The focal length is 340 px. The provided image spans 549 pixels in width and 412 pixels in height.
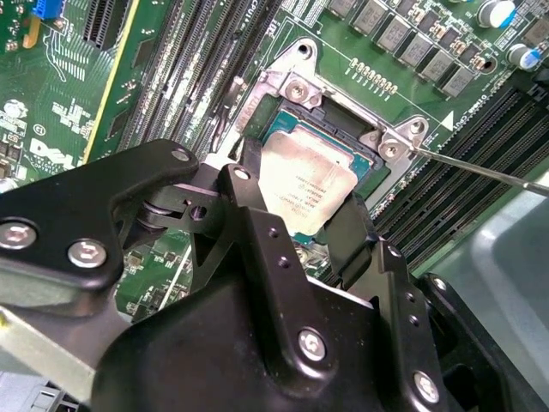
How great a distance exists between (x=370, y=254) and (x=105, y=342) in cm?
9.0

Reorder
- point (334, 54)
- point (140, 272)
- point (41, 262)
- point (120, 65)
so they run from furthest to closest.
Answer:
point (140, 272) > point (334, 54) > point (120, 65) > point (41, 262)

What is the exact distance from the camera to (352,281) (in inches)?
4.90

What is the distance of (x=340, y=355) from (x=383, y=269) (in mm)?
41

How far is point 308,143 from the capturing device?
0.460ft

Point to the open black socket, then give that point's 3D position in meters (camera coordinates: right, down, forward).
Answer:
(340,122), at (0.028, -0.034, 0.142)

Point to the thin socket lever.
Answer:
[479, 169]

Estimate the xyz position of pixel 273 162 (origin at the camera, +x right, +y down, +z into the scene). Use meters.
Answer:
(0.000, -0.017, 0.144)

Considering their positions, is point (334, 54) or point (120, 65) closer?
point (120, 65)

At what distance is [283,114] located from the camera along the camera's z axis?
0.137 meters

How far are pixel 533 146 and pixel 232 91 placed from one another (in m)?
0.128

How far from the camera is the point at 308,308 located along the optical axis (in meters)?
0.071

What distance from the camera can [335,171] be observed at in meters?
0.143

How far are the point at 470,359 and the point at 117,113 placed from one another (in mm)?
139

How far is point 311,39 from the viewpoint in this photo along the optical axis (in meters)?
0.125

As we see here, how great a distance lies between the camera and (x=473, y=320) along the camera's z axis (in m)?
0.105

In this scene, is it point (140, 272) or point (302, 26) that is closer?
point (302, 26)

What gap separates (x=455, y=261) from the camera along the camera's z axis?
0.570 ft

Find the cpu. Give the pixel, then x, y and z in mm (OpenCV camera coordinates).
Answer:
(305, 189), at (14, -6, 149)

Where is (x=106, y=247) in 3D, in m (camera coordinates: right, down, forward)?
(-0.033, 0.009, 0.067)
